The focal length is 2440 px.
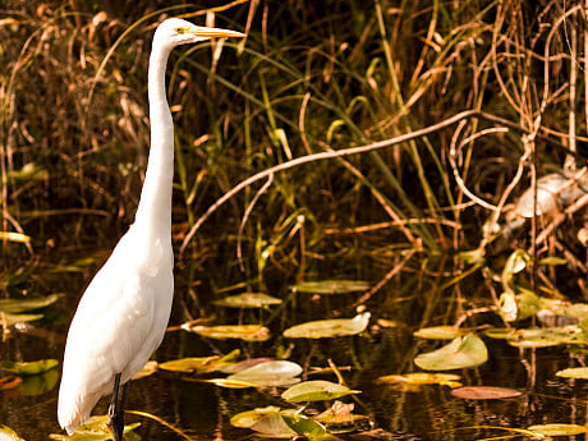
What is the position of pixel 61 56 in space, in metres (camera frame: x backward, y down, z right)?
(-10.16, -0.68, -0.96)

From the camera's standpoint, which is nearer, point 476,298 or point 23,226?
point 476,298

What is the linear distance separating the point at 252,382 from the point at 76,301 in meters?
2.19

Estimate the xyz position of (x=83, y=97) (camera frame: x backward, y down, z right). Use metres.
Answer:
(-10.19, -0.51, -0.87)

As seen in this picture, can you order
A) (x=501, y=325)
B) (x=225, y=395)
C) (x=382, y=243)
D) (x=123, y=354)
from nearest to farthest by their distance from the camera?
(x=123, y=354)
(x=225, y=395)
(x=501, y=325)
(x=382, y=243)

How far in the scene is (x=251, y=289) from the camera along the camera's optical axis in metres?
8.67

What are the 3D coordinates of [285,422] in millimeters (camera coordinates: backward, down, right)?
(-5661, 468, -19)

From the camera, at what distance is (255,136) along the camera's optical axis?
11.8 meters

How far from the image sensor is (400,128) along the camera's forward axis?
1031cm

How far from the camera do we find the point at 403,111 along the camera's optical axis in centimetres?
915

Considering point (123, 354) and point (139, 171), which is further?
point (139, 171)

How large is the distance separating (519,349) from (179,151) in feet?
10.5

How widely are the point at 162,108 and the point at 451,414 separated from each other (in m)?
1.40

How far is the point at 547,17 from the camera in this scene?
9.42 m

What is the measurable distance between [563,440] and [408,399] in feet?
2.52

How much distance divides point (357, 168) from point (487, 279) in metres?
2.03

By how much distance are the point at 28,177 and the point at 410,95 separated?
5.48ft

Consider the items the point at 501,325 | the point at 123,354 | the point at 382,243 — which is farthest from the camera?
the point at 382,243

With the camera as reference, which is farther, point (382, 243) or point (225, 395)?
point (382, 243)

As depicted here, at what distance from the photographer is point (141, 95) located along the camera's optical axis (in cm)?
1017

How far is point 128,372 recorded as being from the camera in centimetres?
514

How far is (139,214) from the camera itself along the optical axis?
506 cm

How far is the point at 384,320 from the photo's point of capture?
7854 mm
